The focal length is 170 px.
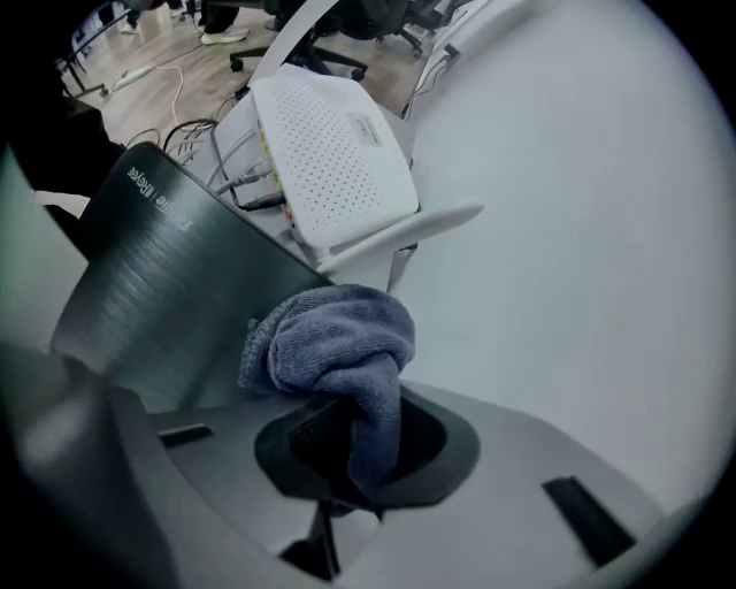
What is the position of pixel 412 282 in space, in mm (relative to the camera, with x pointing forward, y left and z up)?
(211, -50, 13)

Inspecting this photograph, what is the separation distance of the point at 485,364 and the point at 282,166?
0.194m

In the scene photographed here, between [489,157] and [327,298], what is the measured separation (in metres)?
0.228

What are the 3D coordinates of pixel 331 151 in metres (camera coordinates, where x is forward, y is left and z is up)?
(0.108, 0.030, 0.107)

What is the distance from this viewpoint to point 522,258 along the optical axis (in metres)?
0.099

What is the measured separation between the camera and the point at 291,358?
8.6 centimetres

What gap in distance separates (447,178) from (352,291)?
0.221 meters

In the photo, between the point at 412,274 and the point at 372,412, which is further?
the point at 412,274

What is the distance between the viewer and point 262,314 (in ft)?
0.306

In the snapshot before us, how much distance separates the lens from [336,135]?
108mm

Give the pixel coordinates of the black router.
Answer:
(173, 276)

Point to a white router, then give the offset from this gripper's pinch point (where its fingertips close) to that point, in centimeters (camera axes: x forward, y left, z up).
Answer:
[334,148], offset (0.2, 2.2, 16.3)

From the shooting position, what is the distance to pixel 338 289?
0.348ft

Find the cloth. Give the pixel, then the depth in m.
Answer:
(334, 339), 0.090 m

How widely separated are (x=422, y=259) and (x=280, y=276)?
169mm

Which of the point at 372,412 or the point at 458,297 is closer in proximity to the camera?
the point at 372,412

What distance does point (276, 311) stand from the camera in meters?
0.097

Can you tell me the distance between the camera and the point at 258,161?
0.108 metres

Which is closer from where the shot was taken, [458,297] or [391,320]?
[391,320]

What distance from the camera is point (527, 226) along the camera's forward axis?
0.100 metres
